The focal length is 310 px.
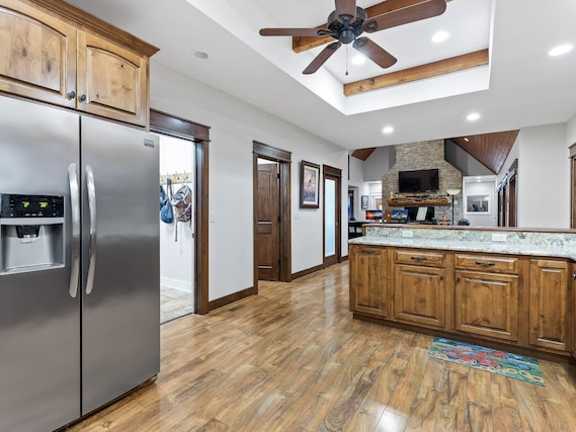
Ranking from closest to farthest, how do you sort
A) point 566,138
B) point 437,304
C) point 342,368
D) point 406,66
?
point 342,368, point 437,304, point 406,66, point 566,138

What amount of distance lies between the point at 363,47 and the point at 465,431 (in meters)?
2.66

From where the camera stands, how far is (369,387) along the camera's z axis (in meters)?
2.11

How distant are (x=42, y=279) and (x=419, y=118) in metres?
4.98

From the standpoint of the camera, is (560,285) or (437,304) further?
(437,304)

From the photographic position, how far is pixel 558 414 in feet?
6.07

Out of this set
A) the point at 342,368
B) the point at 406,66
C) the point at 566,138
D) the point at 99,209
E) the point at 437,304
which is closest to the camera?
the point at 99,209

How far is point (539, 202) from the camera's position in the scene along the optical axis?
5098 mm

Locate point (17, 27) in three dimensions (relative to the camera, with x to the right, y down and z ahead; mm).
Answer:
(-1335, -929, 1487)

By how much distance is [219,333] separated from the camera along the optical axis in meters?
3.00

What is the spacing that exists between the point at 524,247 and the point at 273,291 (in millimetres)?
3047

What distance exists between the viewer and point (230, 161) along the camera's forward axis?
12.8 feet

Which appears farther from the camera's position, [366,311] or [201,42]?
[366,311]

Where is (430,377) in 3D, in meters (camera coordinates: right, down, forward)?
(1.03, 1.17, 2.24)

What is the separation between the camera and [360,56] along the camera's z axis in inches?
144

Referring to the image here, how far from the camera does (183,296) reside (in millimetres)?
4285

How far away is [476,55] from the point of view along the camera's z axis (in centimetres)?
361

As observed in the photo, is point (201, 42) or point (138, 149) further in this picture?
point (201, 42)

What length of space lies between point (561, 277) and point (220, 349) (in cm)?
281

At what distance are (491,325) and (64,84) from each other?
11.7ft

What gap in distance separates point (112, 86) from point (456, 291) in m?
3.15

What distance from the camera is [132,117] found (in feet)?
6.58

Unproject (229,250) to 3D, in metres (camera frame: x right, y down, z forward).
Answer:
(-0.76, 0.44, 3.91)
